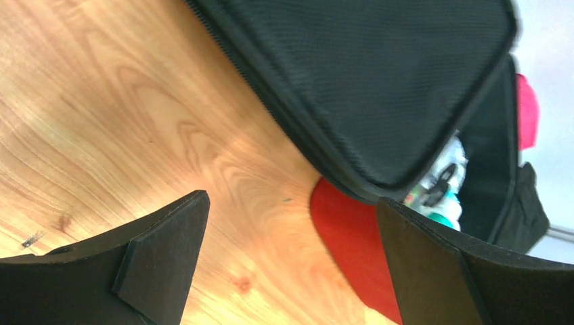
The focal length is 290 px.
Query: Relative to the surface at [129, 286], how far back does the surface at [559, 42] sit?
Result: Around 16.5 in
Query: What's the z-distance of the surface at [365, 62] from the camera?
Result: Around 7.1 in
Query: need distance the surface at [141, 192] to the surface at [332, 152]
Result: Around 4.5 in
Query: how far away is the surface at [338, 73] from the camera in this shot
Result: Around 6.8 in
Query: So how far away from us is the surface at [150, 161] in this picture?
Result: Around 6.8 in
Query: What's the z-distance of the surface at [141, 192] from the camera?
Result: Around 6.8 in
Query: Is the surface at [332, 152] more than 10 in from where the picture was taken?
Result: Nope
